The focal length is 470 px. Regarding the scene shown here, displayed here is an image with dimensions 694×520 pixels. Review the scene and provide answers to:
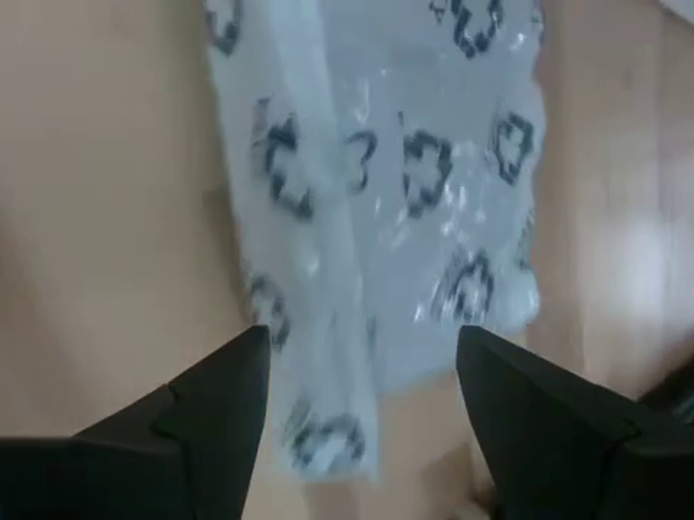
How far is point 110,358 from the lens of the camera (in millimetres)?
149

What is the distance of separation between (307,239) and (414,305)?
4.8 cm

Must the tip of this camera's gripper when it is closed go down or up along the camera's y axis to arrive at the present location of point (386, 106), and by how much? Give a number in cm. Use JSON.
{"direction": "up", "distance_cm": 6.4}

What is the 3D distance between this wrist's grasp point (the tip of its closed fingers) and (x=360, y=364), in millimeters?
36

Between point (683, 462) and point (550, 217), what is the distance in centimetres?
20.6

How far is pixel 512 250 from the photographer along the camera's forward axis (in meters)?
0.175

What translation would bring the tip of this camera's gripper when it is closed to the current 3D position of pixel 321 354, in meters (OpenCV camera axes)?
(-0.012, 0.009, 0.029)

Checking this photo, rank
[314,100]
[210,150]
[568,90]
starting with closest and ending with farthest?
[314,100] → [210,150] → [568,90]

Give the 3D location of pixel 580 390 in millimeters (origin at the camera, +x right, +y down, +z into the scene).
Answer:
(36, 20, 74)

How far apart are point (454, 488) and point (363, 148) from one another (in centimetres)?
19.8

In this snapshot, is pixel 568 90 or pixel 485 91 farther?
pixel 568 90

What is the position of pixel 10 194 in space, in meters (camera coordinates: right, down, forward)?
(-0.095, -0.019, 0.126)

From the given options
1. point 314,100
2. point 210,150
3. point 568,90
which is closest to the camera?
point 314,100

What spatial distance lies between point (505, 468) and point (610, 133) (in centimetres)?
22.3

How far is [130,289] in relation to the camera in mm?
148

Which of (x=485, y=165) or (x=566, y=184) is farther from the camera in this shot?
(x=566, y=184)

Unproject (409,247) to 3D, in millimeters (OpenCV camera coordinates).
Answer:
(20, -4, 150)

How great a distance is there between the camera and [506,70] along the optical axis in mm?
156

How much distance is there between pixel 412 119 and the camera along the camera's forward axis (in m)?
0.142

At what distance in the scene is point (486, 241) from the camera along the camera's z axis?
6.58 inches

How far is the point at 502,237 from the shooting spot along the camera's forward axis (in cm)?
17.1

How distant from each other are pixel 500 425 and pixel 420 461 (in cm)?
16.2

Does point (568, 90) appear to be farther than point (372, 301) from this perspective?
Yes

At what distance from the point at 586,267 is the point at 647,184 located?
64 millimetres

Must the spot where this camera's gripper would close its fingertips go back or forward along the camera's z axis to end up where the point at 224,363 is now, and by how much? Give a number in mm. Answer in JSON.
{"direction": "back", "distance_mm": 28}

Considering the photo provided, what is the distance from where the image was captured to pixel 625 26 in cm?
23.9

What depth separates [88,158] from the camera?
13.4 centimetres
